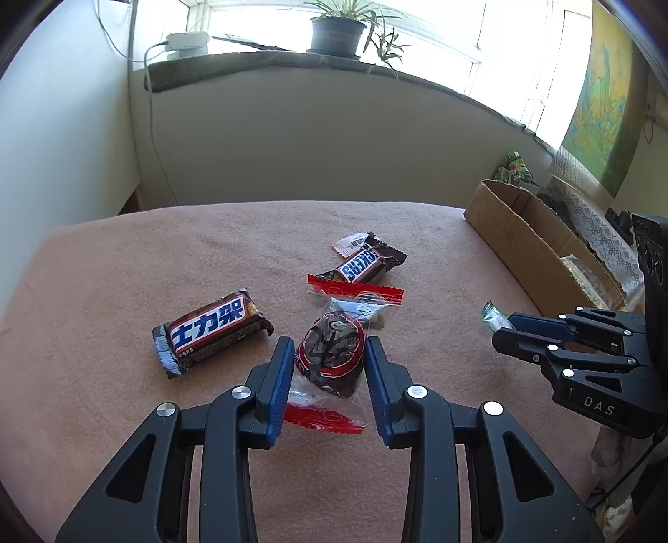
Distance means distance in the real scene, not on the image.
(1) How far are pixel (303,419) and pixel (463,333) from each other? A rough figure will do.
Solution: 15 centimetres
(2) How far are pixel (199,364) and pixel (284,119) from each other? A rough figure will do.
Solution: 58 centimetres
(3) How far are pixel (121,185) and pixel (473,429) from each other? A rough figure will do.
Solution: 70 centimetres
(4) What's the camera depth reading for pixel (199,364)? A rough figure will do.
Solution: 14 centimetres
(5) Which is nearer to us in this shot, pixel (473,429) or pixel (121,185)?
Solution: Pixel (473,429)
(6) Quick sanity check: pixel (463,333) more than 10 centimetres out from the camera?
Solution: Yes
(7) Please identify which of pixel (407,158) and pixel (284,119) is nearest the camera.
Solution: Pixel (284,119)
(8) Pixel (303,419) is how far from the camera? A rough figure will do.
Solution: 10 centimetres
